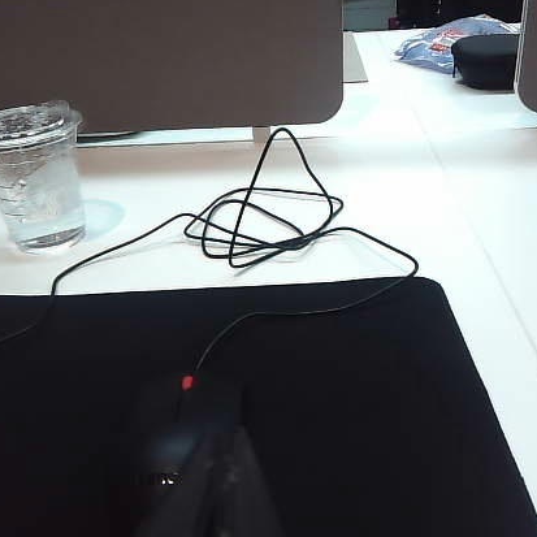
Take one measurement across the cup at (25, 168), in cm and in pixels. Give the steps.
Real size: about 12.3 cm
Endpoints: (15, 108), (39, 252)
Apparent size = sqrt((39 - 15)^2 + (252 - 108)^2) = 146 px
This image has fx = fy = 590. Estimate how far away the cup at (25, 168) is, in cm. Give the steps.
Depth = focal length * real size / apparent size = 590 * 12.3 / 146 = 49.7 cm
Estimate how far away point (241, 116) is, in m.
0.71
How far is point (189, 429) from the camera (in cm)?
27.2
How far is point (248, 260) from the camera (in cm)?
47.2
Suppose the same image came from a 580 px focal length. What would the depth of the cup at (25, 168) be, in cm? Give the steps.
Depth = focal length * real size / apparent size = 580 * 12.3 / 146 = 48.9 cm
